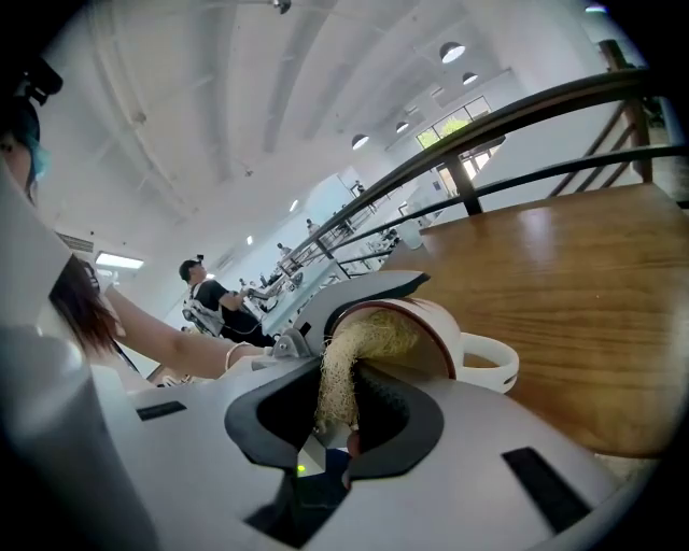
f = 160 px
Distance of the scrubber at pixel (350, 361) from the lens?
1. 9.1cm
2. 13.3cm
1. 9.1cm
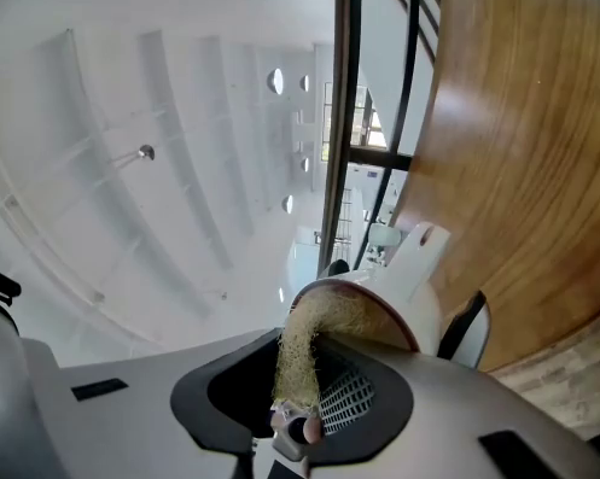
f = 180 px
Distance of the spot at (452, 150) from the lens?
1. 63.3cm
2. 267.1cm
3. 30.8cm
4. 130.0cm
3. 30.8cm
